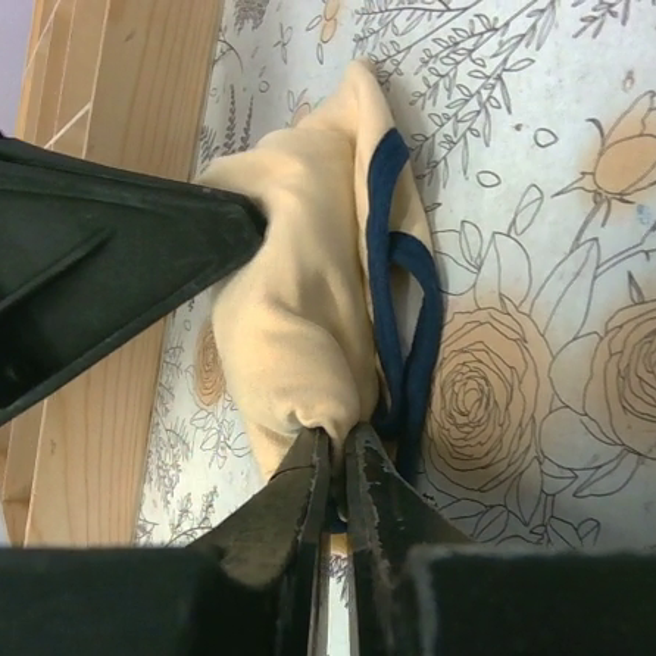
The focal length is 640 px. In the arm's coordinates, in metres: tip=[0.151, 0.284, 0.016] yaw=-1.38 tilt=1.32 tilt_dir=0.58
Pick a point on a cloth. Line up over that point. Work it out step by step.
Cloth: pixel (305, 327)
Going straight down, the gripper lands at: (385, 441)
Error right in the image: about 0.007 m, ignoring height (the point only appears left of the landing spot because of the viewpoint)
Error up in the image: about 0.023 m
Image right, in the arm's axes = (cos(yaw), sin(yaw)) = (cos(-1.38), sin(-1.38)) = (0.190, -0.982)
Image up, in the arm's axes = (-sin(yaw), cos(yaw)) = (0.982, 0.190)
Move = error right * image right + error up * image up = 0.007 * (0.190, -0.982) + 0.023 * (0.982, 0.190) = (0.024, -0.003) m
Target = tip + move = (0.151, 0.284) + (0.024, -0.003) = (0.175, 0.281) m
Distance to move = sqrt(0.024^2 + (-0.003)^2) = 0.024 m
Lined up before the move (within 0.02 m)? 0.024 >= 0.02, so no
